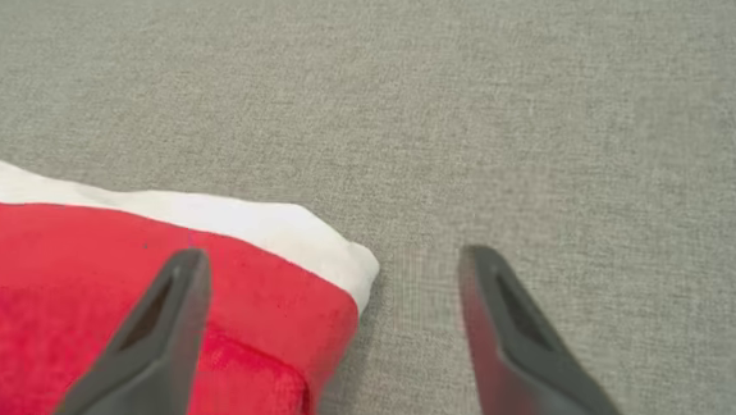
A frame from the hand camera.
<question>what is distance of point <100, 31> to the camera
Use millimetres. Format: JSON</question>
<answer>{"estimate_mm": 334}</answer>
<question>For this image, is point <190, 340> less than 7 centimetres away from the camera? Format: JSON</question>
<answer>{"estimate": false}</answer>
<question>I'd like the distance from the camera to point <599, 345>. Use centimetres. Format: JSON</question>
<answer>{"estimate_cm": 19}</answer>
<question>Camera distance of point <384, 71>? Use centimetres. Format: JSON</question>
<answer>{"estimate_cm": 27}</answer>
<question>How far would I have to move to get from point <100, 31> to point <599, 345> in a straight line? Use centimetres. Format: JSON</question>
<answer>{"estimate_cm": 29}</answer>
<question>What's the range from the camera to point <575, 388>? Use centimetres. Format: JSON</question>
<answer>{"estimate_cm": 8}</answer>
